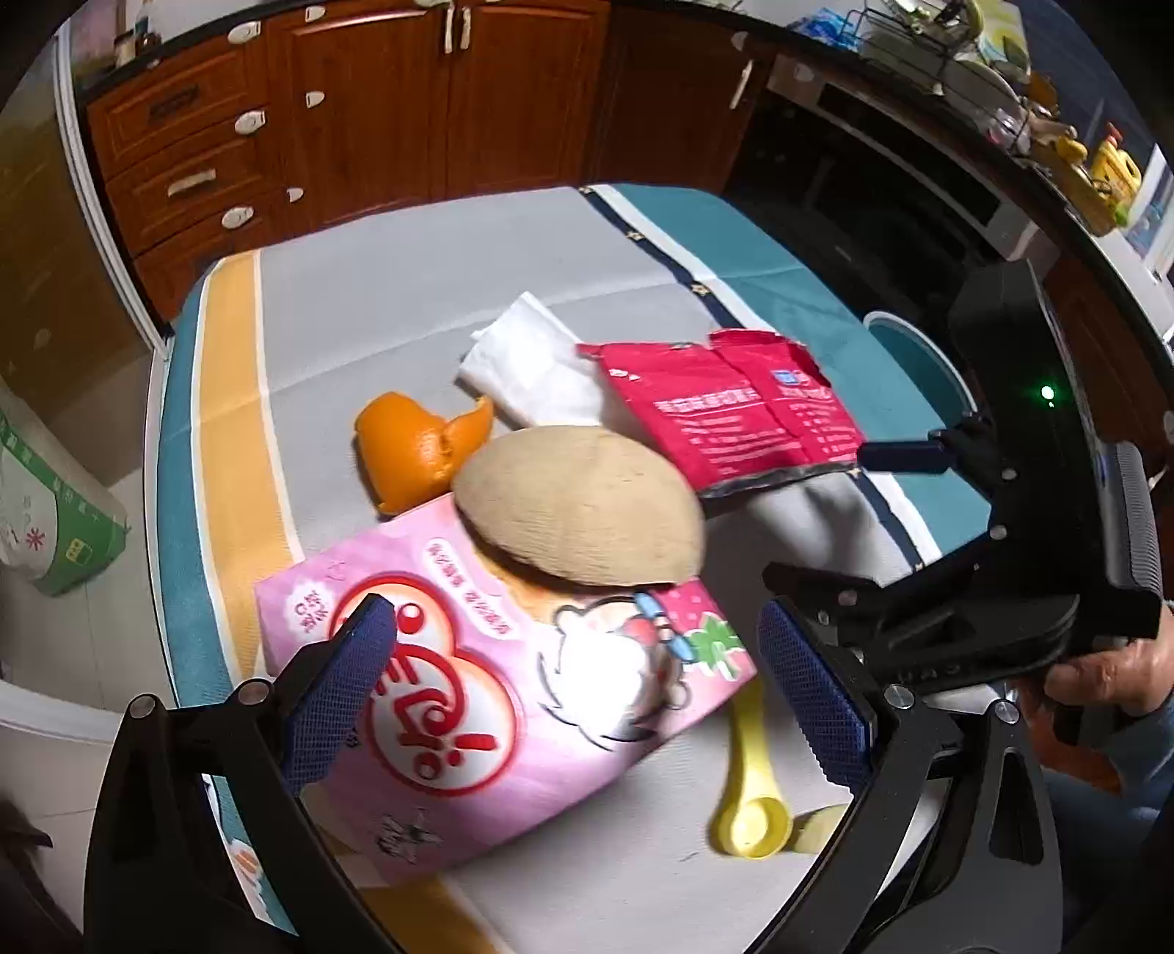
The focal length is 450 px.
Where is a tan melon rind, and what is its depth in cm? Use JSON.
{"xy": [580, 507], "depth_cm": 13.2}
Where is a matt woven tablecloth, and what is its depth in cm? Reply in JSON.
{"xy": [412, 294], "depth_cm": 27.0}
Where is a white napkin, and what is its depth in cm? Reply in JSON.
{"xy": [529, 368], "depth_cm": 22.3}
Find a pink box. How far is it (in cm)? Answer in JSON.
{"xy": [507, 705], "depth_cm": 12.1}
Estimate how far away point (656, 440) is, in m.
0.195
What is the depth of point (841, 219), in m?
0.586
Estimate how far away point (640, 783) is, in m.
0.153
